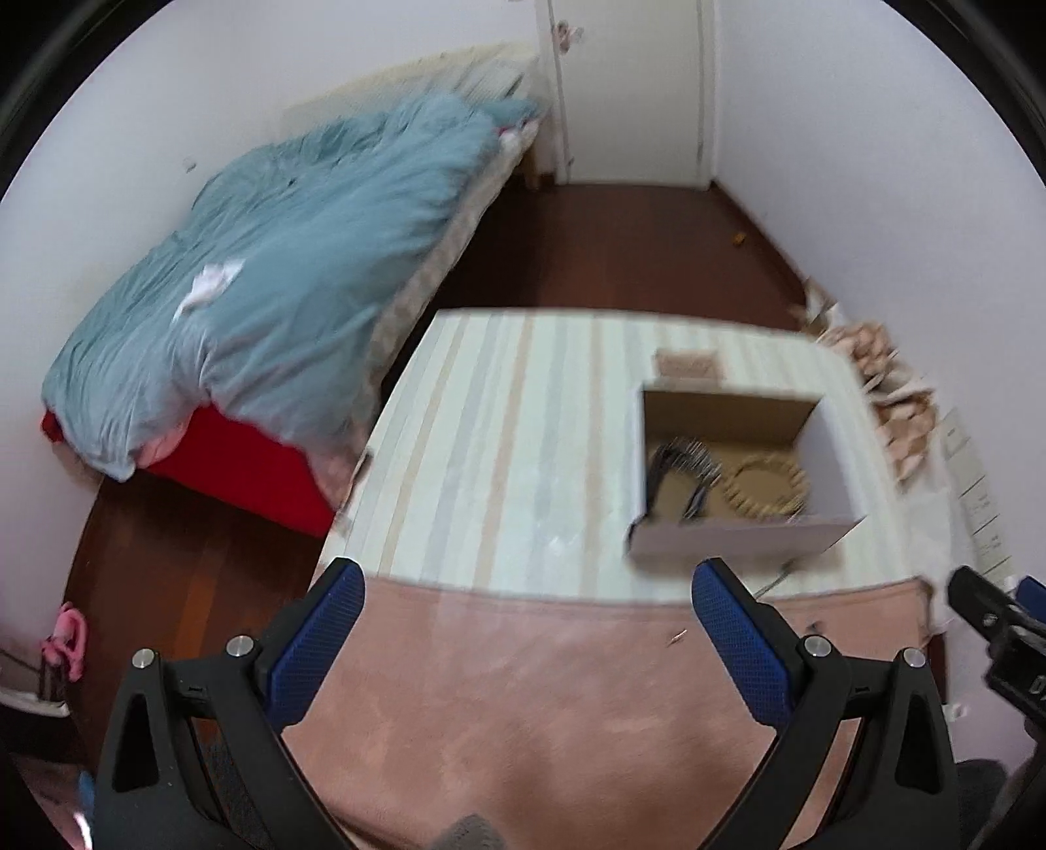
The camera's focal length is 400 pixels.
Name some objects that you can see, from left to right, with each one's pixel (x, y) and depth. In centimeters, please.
white tissue: [210, 282]; 36.1 cm
bed: [242, 363]; 35.1 cm
blue blanket: [327, 224]; 46.1 cm
black metallic bracelet: [690, 456]; 34.5 cm
open cardboard box: [733, 426]; 33.1 cm
beaded bracelet: [790, 505]; 30.1 cm

